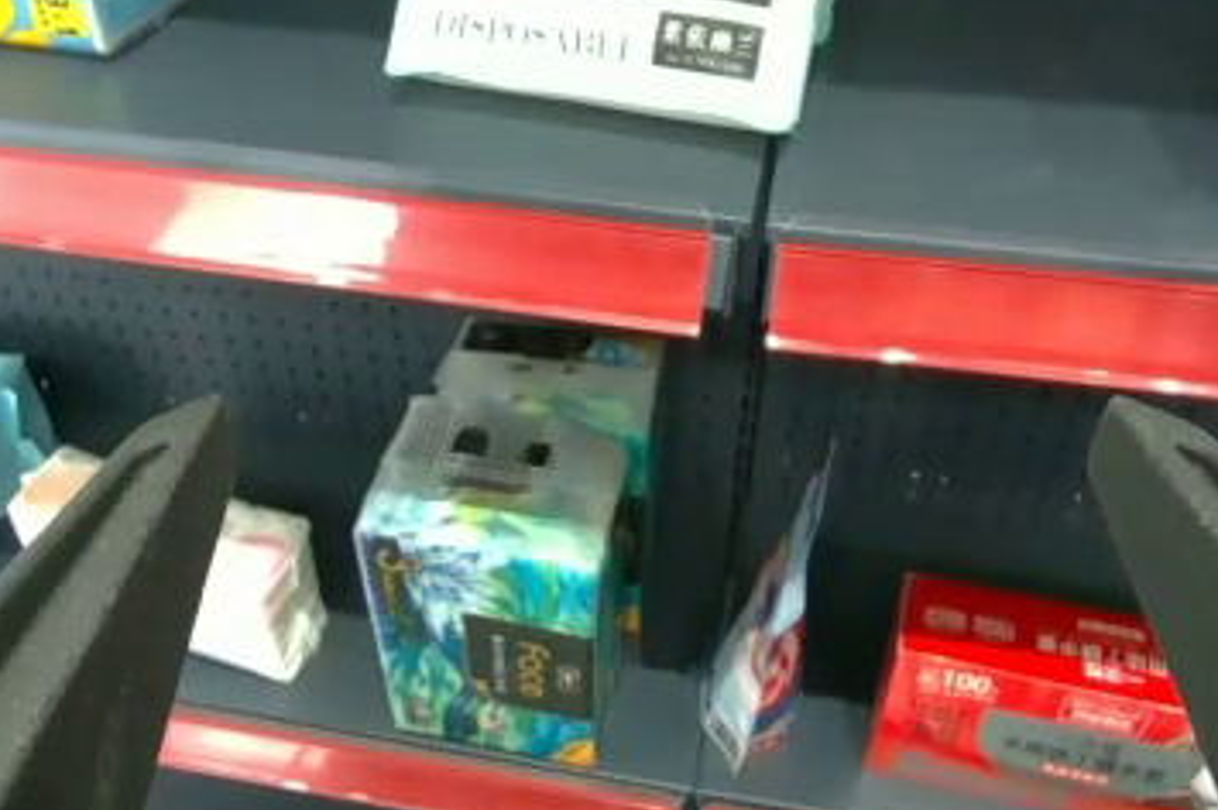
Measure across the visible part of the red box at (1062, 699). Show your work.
Physical span: about 11.0 cm
Edge pixels: (1046, 785), (1080, 610)
Apparent span = sqrt((1080 - 1046)^2 + (785 - 610)^2) = 178 px
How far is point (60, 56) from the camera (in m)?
0.514
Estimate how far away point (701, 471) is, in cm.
80.4
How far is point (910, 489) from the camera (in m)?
0.814
